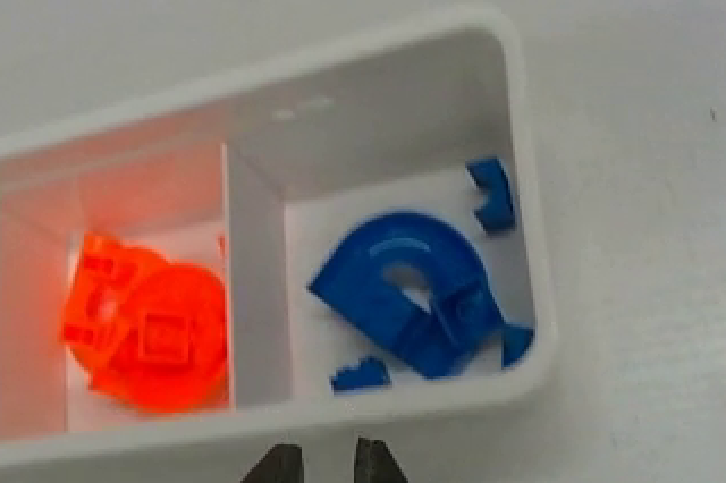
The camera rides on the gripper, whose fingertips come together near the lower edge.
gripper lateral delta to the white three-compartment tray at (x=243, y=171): Left: 2.9 cm
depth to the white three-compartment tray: 26.6 cm
